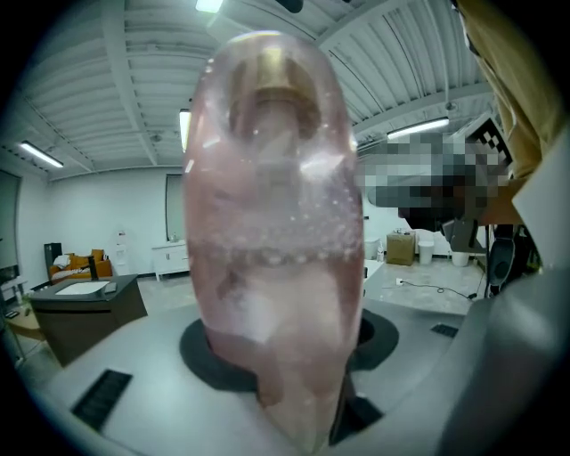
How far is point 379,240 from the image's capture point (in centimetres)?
314.2

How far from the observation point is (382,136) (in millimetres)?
2228

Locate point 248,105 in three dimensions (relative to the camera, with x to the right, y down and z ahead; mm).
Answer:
(-25, -78, 67)

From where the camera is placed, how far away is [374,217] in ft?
10.95

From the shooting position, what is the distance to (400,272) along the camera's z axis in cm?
193.7

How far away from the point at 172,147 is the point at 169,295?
2850 millimetres

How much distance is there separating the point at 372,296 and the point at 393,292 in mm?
795

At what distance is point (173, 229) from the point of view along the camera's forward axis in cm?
269.7

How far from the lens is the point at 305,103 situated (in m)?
0.07

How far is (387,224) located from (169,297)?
15.979 ft

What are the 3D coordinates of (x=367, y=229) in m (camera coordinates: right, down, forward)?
(2.308, 0.082, 3.529)

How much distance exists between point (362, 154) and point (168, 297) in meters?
4.80

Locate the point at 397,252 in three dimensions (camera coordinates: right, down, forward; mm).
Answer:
(2303, 543, 2312)

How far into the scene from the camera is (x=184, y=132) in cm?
141.5

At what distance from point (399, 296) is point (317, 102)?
84.48 inches

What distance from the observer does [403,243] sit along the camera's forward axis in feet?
7.35

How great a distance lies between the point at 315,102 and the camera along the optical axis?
2.76 inches
